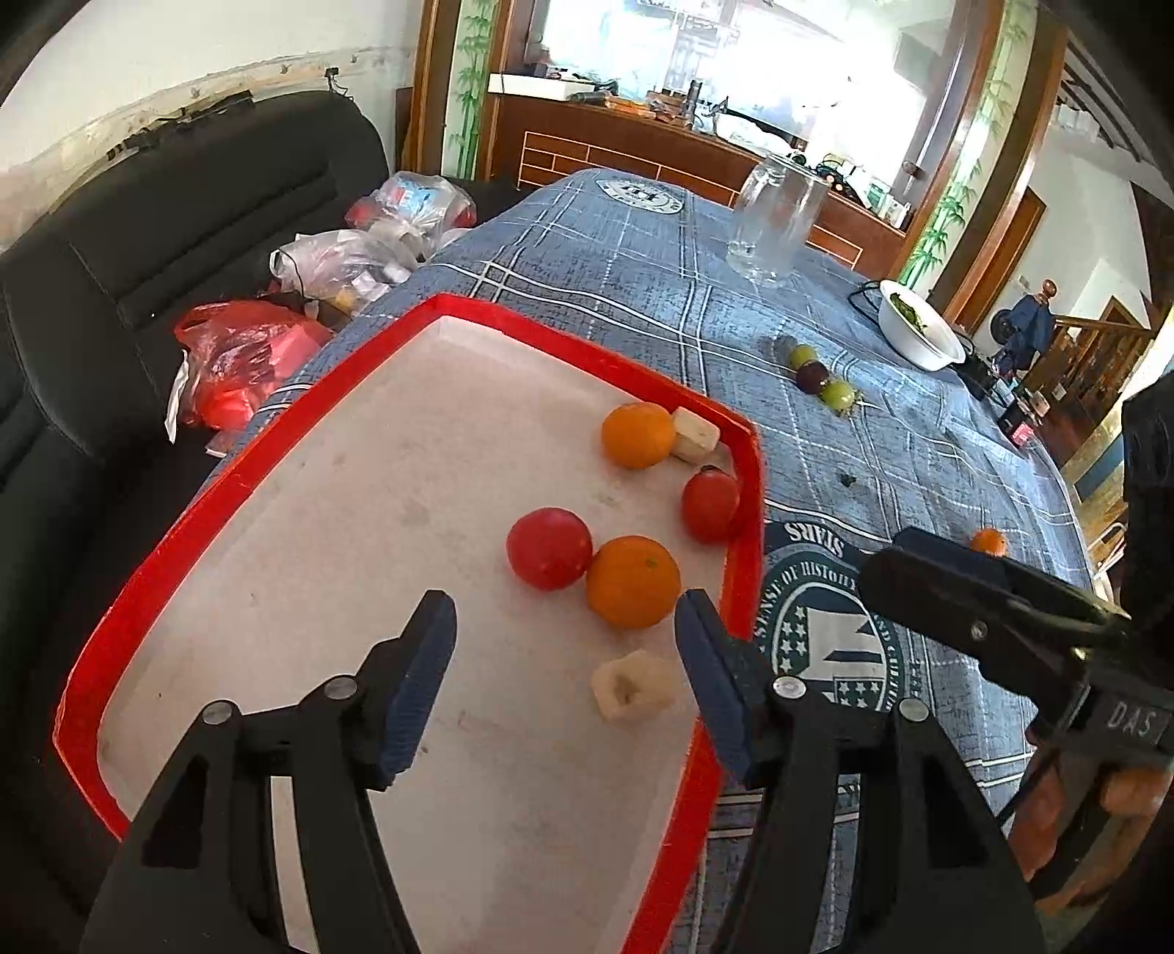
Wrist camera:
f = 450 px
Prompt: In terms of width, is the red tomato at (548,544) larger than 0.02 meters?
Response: Yes

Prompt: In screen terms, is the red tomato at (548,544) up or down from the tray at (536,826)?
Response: Up

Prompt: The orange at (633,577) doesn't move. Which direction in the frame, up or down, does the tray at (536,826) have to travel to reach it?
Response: Up

